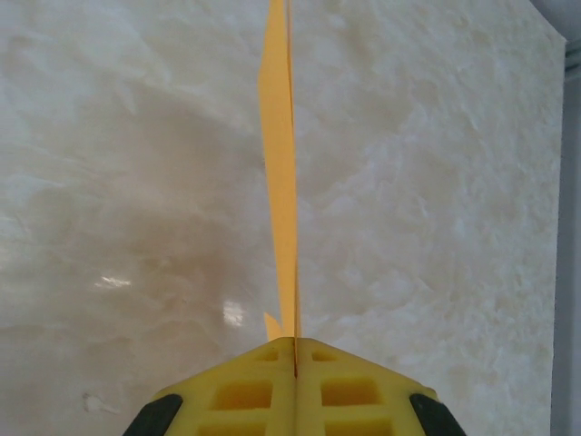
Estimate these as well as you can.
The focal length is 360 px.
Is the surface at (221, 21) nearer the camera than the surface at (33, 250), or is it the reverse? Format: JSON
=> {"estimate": "surface at (33, 250)"}
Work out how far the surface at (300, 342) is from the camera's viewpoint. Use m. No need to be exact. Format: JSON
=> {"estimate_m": 0.09}
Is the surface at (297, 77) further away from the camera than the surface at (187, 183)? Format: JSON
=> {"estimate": true}
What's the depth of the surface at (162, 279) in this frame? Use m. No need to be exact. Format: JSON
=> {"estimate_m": 0.18}
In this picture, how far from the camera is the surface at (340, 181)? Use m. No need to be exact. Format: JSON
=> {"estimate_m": 0.25}
